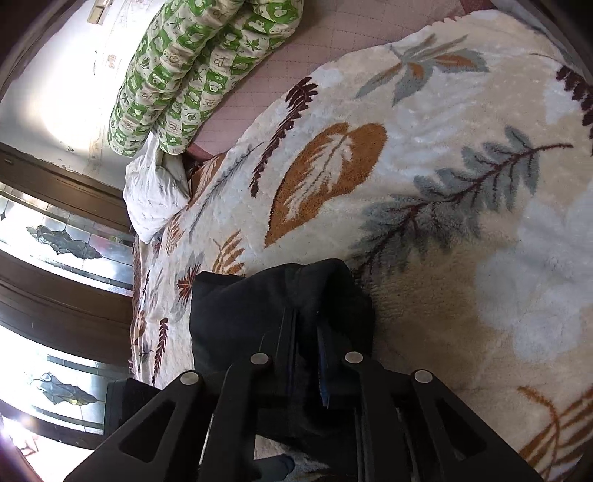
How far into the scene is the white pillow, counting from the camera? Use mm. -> 506 mm.
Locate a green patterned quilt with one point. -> column 193, row 74
